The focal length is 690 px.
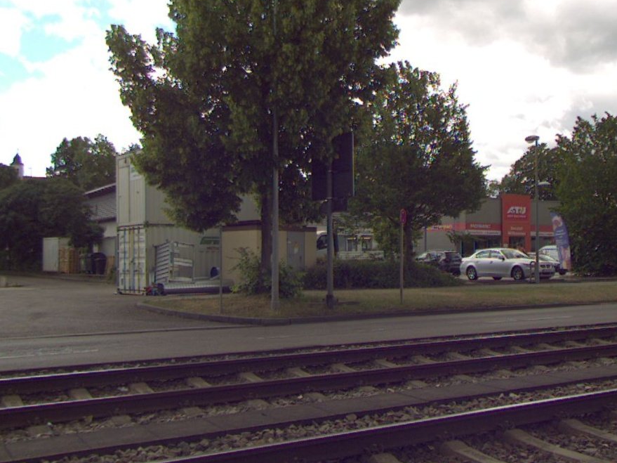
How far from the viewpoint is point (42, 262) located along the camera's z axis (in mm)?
52092

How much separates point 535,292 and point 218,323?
11896 mm

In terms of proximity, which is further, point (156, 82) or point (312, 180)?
point (312, 180)

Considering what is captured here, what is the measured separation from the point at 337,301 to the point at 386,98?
11.7m

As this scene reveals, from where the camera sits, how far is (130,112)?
1746cm

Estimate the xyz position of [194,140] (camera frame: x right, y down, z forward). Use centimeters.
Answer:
(-289, -222, 1748)

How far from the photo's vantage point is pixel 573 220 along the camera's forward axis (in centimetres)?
3583

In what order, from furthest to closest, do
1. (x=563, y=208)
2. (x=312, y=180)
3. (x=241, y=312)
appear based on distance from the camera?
1. (x=563, y=208)
2. (x=312, y=180)
3. (x=241, y=312)

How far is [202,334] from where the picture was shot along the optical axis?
13.4 metres

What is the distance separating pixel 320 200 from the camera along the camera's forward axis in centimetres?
1973

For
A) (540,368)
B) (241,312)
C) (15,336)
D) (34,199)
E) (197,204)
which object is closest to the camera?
(540,368)

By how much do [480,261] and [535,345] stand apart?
72.5 feet

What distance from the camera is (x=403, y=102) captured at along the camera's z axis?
28.8 metres

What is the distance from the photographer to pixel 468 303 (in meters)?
20.5

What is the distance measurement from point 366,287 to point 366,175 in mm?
10161

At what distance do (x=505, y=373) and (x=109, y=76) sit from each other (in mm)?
13658

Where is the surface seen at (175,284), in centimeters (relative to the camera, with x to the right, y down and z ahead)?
(-483, 186, 2503)

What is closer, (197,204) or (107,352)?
(107,352)

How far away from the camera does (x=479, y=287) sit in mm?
23897

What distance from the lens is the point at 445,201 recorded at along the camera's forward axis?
26.9 m

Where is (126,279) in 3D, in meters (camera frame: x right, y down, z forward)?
(-7.13, 1.81, 26.91)

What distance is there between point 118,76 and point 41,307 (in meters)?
6.27

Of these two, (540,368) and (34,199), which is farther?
(34,199)
